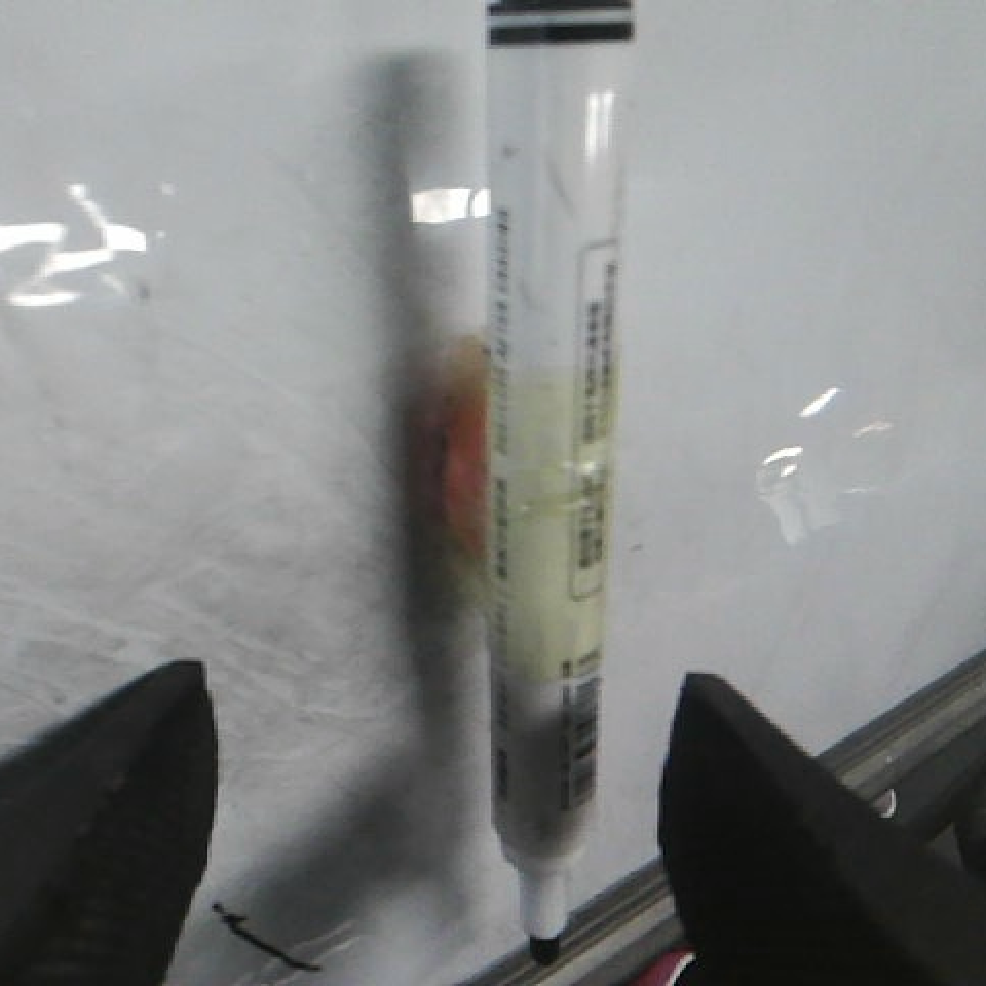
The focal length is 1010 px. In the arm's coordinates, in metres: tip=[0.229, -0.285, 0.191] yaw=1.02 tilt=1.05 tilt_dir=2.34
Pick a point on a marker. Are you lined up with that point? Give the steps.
Marker: pixel (557, 62)
Where the gripper would land if lowered straight down: (316, 831)
Offset right in the image ≈ -0.013 m (measured in the arm's xy plane; from this camera angle, the point appears right of the landing spot)
Offset up in the image ≈ 0.052 m
Image right, in the arm's axes = (cos(yaw), sin(yaw)) = (cos(1.02), sin(1.02)) = (0.523, 0.852)
Image up, in the arm's axes = (-sin(yaw), cos(yaw)) = (-0.852, 0.523)
Move = offset right · image right + offset up · image up = -0.013 · (0.523, 0.852) + 0.052 · (-0.852, 0.523) = (-0.051, 0.016) m
Target = tip + move = (0.229, -0.285) + (-0.051, 0.016) = (0.178, -0.269) m
Distance to move = √((-0.051)² + 0.016²) = 0.053 m
Lined up (within 0.02 m)? 0.053 ≥ 0.02, so no
